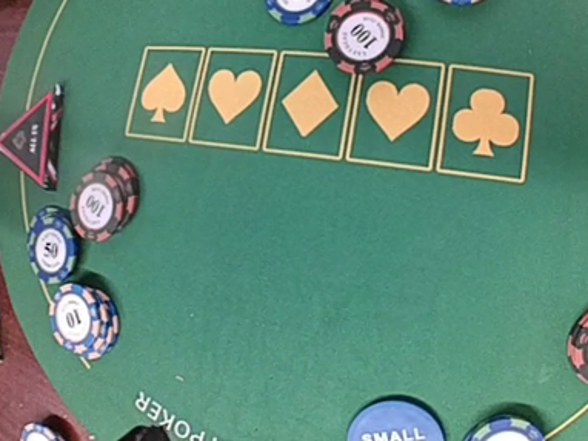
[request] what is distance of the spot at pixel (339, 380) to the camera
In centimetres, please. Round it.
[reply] 25 centimetres
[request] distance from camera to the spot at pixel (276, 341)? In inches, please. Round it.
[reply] 10 inches
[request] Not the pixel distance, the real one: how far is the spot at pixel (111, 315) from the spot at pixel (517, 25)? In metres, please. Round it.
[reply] 0.27 metres
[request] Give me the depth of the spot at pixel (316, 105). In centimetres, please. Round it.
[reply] 27 centimetres
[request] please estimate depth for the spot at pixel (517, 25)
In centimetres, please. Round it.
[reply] 24 centimetres
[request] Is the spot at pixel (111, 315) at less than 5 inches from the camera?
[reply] No
